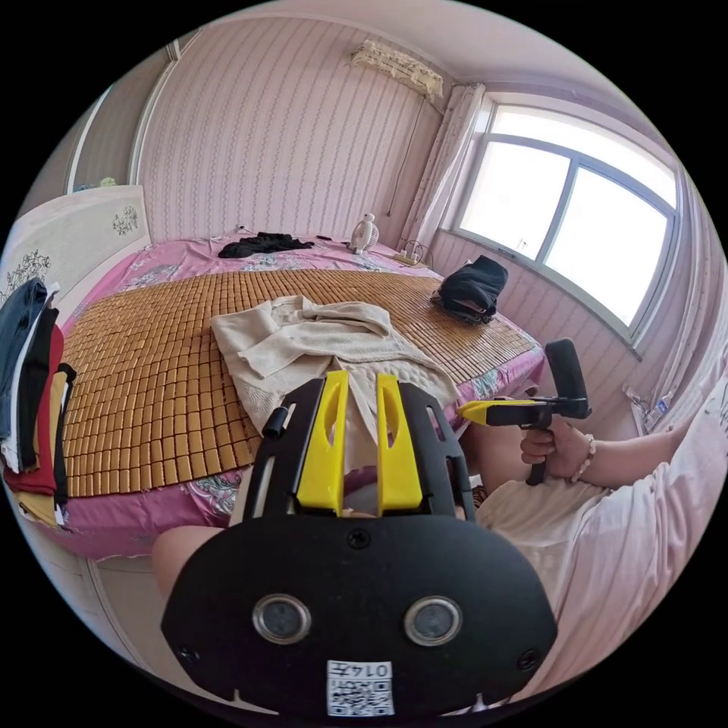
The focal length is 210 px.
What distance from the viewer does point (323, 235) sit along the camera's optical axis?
6.357ft

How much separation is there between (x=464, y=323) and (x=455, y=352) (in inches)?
12.71

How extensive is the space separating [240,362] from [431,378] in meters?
0.444

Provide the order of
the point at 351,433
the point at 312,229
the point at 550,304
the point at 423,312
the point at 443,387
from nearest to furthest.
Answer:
1. the point at 351,433
2. the point at 443,387
3. the point at 423,312
4. the point at 550,304
5. the point at 312,229

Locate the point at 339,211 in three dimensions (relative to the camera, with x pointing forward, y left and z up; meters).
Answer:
(1.834, 0.272, 1.640)

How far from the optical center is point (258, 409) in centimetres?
33.4

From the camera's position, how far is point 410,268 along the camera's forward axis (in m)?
1.546

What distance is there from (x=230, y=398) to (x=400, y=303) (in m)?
0.771

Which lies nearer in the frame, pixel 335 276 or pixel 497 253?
pixel 335 276

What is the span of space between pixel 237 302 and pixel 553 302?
216.3 centimetres

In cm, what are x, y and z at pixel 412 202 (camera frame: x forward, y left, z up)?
(204.0, -56.2, 201.5)

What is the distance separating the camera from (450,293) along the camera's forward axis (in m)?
0.871

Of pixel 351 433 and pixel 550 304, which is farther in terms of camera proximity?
pixel 550 304

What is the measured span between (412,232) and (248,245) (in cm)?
185.4

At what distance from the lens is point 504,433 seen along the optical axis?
0.375 metres

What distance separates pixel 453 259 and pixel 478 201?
783mm

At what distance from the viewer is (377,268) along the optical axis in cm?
129.1

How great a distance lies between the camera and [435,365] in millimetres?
545

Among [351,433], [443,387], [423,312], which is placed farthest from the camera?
[423,312]

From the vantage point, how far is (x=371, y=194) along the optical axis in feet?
6.012

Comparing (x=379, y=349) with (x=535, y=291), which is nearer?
(x=379, y=349)

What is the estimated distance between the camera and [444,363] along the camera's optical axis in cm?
61.0

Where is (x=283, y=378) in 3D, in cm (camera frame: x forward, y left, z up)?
(39.6, 15.8, -1.4)
